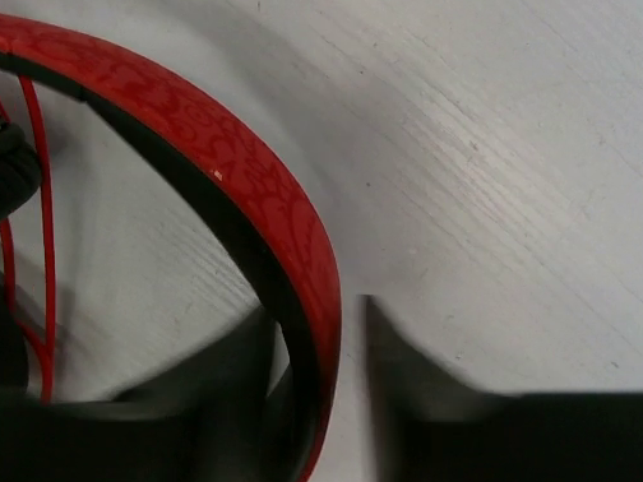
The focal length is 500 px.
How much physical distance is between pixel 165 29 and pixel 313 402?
0.13 meters

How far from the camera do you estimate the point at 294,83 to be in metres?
0.17

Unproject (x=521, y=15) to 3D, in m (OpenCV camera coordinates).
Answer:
(0.063, -0.071, 0.156)

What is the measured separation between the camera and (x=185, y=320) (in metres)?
0.19

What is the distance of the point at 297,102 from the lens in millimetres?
168

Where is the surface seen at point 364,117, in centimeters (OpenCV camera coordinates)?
(1.4, -4.1, 16.7)

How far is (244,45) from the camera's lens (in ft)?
0.54

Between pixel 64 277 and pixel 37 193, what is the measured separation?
0.105 ft

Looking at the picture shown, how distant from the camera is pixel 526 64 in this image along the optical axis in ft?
0.52

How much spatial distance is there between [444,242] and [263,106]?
78mm

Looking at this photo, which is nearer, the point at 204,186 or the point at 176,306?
the point at 204,186

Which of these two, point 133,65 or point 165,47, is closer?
point 133,65

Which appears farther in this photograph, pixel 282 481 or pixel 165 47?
pixel 165 47

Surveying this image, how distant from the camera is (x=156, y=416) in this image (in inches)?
2.67

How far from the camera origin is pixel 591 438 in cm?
3.2

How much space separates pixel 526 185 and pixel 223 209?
11.2cm

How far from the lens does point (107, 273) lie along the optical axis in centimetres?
18.8
